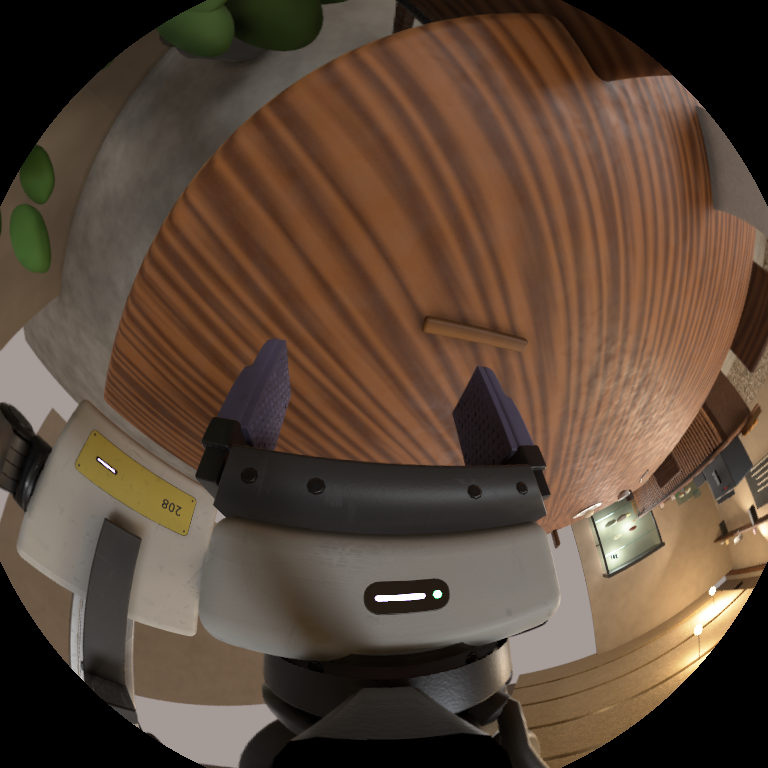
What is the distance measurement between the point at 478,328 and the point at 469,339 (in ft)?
0.06

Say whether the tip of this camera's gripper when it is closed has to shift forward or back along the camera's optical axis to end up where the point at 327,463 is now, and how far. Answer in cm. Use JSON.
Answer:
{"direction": "back", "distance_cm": 6.7}

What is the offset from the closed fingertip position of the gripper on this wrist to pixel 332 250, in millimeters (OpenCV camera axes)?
(-53, -143, 114)

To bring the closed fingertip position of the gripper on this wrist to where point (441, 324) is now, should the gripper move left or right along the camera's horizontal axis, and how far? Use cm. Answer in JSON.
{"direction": "right", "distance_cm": 7.2}

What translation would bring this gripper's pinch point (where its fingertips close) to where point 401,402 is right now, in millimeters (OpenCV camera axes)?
(30, 32, 279)

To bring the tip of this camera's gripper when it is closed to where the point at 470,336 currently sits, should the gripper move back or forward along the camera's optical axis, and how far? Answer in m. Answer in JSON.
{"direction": "forward", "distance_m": 0.180}

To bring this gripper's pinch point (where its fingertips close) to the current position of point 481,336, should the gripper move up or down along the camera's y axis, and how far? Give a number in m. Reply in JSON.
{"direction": "up", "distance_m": 0.060}

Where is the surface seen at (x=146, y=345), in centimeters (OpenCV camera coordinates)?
(-41.4, -6.7, 30.4)

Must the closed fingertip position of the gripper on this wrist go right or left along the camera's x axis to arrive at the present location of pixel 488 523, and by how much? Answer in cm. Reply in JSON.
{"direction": "right", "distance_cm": 3.0}

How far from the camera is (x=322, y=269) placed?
26.0 cm

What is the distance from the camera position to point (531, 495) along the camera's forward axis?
2.57 inches

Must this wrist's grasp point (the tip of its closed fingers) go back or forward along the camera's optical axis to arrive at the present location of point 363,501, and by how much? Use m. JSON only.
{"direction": "back", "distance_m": 0.073}

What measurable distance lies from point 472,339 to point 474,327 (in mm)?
17

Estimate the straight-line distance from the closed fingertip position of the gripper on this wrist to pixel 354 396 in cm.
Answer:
27.1

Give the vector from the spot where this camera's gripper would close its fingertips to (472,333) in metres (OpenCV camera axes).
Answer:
(0.115, -0.063, 0.177)

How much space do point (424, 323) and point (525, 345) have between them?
6.05 inches

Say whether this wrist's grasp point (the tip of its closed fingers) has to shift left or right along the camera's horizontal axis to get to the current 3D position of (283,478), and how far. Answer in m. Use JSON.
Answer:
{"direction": "left", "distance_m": 0.023}

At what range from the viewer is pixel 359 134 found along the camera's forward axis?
15.9cm

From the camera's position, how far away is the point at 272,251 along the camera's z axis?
0.24 metres

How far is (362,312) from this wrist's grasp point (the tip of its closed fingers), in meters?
0.19
